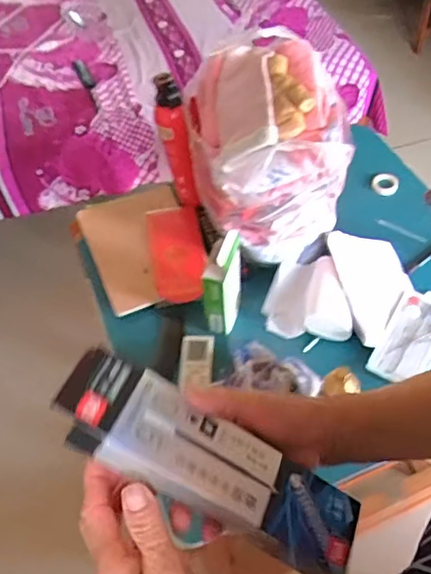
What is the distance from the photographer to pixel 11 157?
1553mm

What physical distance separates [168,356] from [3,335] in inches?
38.01

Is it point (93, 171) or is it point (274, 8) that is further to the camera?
point (274, 8)

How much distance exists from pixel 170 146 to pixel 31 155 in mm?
767

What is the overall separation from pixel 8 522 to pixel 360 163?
1.182 m

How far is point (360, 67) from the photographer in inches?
63.71

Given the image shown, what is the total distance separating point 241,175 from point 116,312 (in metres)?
0.313

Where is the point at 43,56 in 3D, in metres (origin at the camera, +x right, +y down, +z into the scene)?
(-0.556, -0.746, 1.790)

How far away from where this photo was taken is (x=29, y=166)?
61.23 inches

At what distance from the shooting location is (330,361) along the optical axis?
862 millimetres

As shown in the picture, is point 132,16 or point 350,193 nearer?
point 350,193

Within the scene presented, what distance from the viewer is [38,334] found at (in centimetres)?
168.7

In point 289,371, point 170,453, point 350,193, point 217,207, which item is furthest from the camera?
point 350,193

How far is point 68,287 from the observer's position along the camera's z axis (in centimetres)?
163.5

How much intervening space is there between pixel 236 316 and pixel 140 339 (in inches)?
6.45

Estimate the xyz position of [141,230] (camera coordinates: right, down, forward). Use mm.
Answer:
(-133, -102, 999)

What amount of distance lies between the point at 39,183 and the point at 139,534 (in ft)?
4.581

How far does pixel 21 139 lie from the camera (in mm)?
1561

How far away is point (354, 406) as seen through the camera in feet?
1.434

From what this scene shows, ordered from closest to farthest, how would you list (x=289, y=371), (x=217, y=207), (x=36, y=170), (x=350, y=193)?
1. (x=289, y=371)
2. (x=217, y=207)
3. (x=350, y=193)
4. (x=36, y=170)

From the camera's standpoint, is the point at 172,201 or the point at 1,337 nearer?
the point at 172,201

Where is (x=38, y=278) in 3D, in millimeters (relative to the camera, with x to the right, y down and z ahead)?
(-528, -27, 1652)

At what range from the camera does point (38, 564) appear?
4.410 ft
